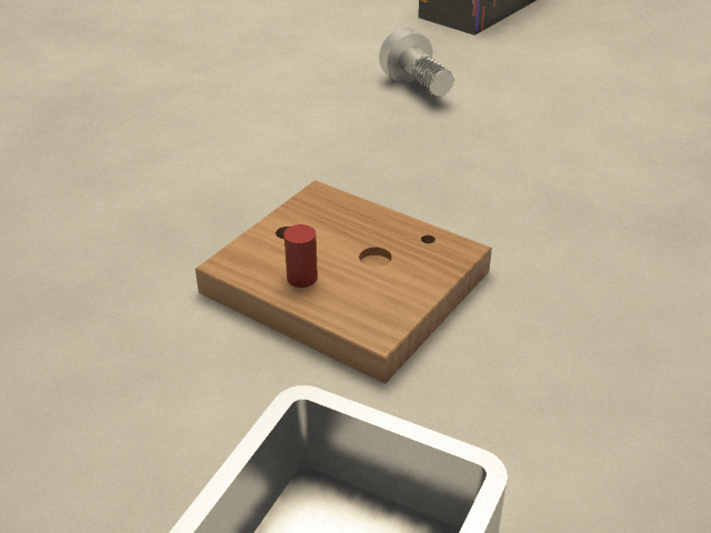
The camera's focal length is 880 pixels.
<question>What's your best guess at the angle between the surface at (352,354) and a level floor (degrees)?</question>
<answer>90</answer>
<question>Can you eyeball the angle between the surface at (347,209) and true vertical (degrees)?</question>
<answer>90</answer>
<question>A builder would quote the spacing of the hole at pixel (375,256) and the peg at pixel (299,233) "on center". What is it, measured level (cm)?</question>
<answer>3.3</answer>
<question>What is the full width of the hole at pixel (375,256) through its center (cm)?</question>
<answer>1.4</answer>
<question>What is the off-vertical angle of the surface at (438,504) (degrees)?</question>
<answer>0</answer>
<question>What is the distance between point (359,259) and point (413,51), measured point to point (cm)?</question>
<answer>18.5</answer>
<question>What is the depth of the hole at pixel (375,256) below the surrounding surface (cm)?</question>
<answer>0.4</answer>
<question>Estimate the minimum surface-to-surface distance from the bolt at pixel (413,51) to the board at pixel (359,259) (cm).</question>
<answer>11.0</answer>
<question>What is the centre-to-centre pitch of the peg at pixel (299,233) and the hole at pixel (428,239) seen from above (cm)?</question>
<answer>5.9</answer>
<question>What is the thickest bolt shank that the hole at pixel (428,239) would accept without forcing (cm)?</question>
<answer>0.6</answer>
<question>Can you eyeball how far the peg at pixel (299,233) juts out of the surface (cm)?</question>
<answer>2.2</answer>
